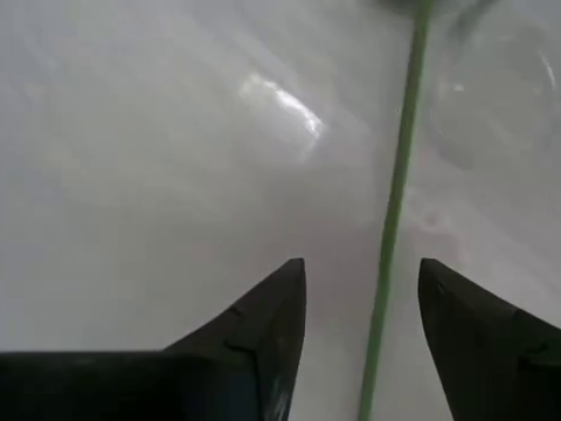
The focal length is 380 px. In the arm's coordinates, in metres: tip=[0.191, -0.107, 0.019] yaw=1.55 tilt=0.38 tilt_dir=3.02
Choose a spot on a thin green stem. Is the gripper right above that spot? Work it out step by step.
Thin green stem: at (397, 211)
Spot straight below the gripper: (360, 272)
Offset right in the image ≈ 0.012 m
Offset up in the image ≈ 0.019 m
Image right, in the arm's axes = (cos(yaw), sin(yaw)) = (cos(1.55), sin(1.55)) = (0.021, 1.000)
Image up, in the arm's axes = (-sin(yaw), cos(yaw)) = (-1.000, 0.021)
Move = offset right × image right + offset up × image up = 0.012 × (0.021, 1.000) + 0.019 × (-1.000, 0.021) = (-0.019, 0.012) m
Goal = tip + move = (0.191, -0.107) + (-0.019, 0.012) = (0.172, -0.095) m
Distance to move = √((-0.019)² + 0.012²) = 0.022 m
Lined up (within 0.02 m)? 0.022 ≥ 0.02, so no
